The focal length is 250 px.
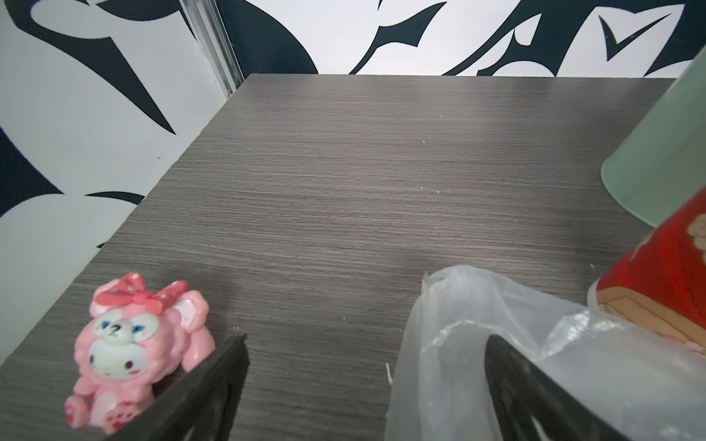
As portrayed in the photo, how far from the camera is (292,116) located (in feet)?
1.031

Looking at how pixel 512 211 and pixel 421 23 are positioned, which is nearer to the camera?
pixel 512 211

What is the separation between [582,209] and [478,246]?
0.101 m

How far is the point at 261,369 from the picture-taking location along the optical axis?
140mm

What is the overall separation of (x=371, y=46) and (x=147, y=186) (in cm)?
37.1

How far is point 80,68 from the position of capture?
257mm

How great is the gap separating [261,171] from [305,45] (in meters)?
0.248

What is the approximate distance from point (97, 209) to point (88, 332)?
24.2 centimetres

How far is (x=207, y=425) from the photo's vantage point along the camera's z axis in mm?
78

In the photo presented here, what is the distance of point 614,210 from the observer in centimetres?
20.3

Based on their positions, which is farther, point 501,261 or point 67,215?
point 67,215

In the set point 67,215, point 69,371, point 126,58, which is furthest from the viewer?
point 126,58

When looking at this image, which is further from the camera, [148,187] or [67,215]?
[148,187]

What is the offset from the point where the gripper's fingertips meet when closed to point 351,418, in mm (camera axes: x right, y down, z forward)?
(-4, 48, 31)

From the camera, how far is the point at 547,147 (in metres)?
0.259

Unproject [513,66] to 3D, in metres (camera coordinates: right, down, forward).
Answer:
(0.235, -0.210, 0.379)

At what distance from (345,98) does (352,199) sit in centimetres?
18.1

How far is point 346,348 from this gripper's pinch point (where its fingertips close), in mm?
57

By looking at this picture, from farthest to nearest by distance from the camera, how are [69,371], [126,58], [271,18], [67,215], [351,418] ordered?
[271,18] > [126,58] > [67,215] > [69,371] > [351,418]

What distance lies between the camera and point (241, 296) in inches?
6.60

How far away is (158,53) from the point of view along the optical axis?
0.336 m

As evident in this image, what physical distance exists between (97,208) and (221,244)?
0.209m

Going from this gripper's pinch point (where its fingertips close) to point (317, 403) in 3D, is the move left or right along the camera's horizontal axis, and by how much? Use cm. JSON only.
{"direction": "left", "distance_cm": 2.3}

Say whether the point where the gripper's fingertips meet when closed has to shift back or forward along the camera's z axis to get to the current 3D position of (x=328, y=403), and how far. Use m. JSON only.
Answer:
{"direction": "forward", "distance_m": 0.035}

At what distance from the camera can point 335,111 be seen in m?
0.318

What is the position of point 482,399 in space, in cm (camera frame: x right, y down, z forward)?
(6.2, 8.8, 12.4)

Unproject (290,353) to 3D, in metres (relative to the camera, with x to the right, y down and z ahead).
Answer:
(-0.041, 0.078, 0.145)
